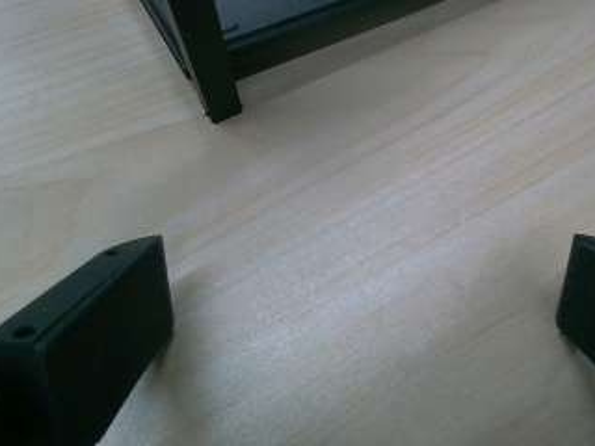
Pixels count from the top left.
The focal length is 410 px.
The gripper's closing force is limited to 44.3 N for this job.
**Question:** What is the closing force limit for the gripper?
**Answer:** The closing force limit is 44.3 N.

**Question:** What distance separates the rack leg located at 209,65 from the camera?
**Answer:** 15.0 centimeters

**Question:** What depth does the camera see point 478,56 at?
**Answer:** 18.2 centimeters

**Question:** Please tell me whether point 409,261 or point 586,316 is farther from the camera.
**Answer:** point 409,261

**Question:** Estimate how far from the lens point 365,261 is.
**Answer:** 13.8 centimeters

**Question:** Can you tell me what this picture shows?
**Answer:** A pale wood-grain surface seen from above, with dark gripper fingers at the left and right edges and part of a black frame with a leg at the top.

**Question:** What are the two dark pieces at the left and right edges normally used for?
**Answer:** Gripping and holding objects.

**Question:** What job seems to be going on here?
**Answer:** An open, empty gripper is positioned over the surface near a black frame, perhaps about to reach for something.

